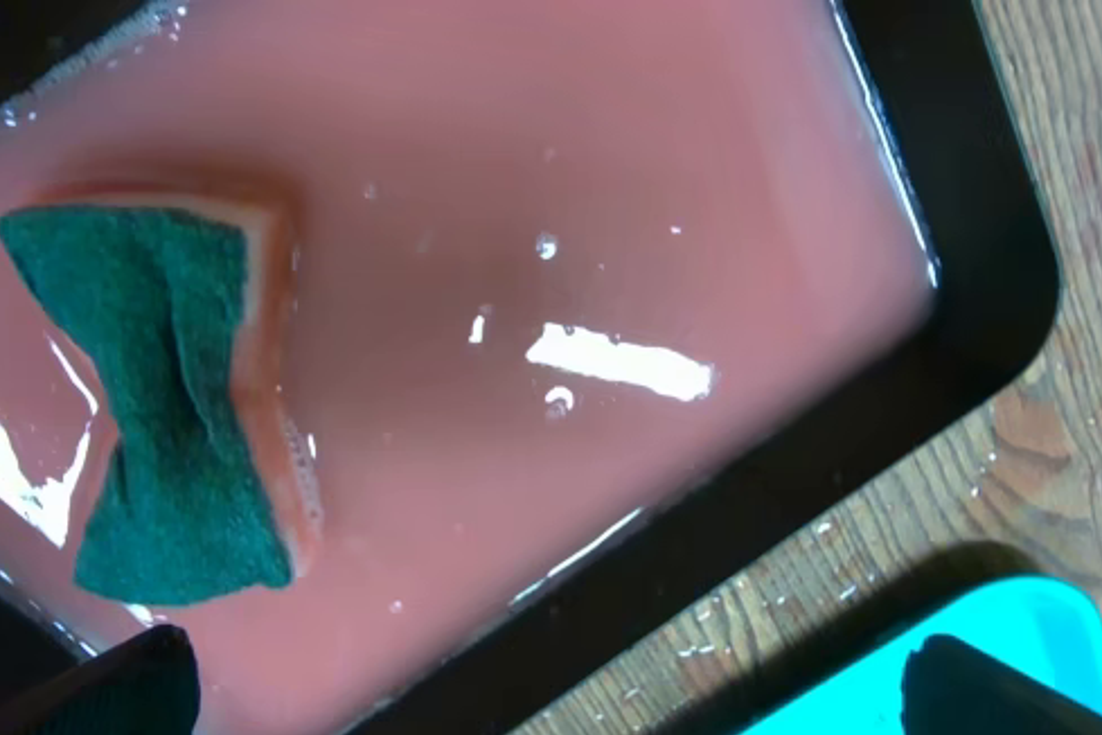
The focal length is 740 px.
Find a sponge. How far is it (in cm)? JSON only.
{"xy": [156, 273], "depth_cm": 14.9}
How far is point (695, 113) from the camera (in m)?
0.185
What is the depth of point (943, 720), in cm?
8.7
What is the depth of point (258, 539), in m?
0.168
